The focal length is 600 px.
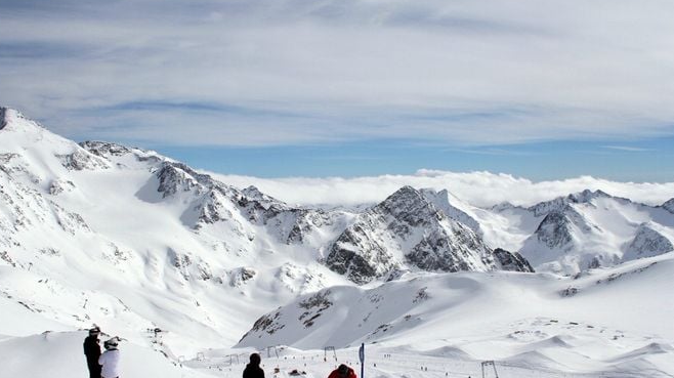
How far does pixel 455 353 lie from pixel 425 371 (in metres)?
12.9

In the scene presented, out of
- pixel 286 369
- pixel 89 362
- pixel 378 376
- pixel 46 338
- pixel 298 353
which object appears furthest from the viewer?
pixel 298 353

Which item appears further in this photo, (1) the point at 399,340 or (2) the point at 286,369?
(1) the point at 399,340

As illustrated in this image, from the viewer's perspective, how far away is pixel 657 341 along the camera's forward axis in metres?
60.5

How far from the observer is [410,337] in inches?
3072

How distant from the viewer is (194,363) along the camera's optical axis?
66907mm

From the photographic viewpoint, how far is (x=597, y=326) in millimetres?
76682

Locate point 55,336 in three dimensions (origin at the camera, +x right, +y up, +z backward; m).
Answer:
(-11.47, -6.01, -24.70)

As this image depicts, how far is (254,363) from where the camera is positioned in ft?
52.8

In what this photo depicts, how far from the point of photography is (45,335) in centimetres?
2457

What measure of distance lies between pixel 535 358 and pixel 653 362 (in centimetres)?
902

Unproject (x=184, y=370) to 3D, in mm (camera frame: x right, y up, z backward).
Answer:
(-6921, -8241, -27616)

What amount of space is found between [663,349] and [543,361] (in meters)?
11.7

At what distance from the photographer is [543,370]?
4859cm

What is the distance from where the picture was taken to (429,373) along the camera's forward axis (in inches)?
1582

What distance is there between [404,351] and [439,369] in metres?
12.7

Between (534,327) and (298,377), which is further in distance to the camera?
(534,327)

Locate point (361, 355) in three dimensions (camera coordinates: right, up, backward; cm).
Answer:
(91, -635, -2313)

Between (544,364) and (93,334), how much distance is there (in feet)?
137

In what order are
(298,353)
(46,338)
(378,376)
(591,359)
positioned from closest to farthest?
(46,338), (378,376), (591,359), (298,353)

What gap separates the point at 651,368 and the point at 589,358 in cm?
810

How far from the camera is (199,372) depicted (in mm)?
31376

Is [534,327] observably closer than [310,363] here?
No
